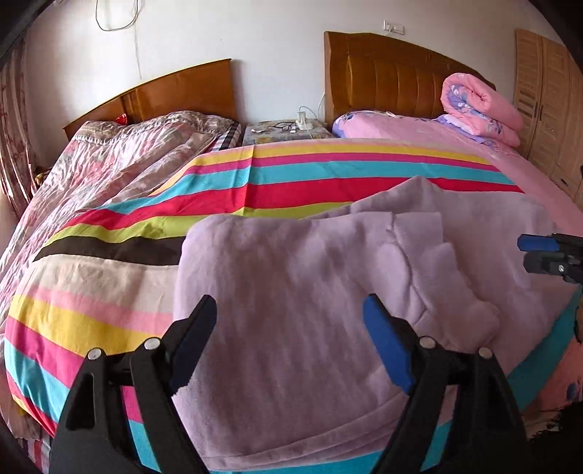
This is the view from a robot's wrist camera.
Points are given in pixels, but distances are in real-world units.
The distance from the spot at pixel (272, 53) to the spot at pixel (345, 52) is 463 mm.
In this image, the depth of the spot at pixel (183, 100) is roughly 1162 mm.
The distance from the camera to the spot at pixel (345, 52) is 1016 mm.
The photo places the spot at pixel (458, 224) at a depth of 246 mm.
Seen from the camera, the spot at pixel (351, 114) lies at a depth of 1152 mm.
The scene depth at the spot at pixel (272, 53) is 1084 mm.
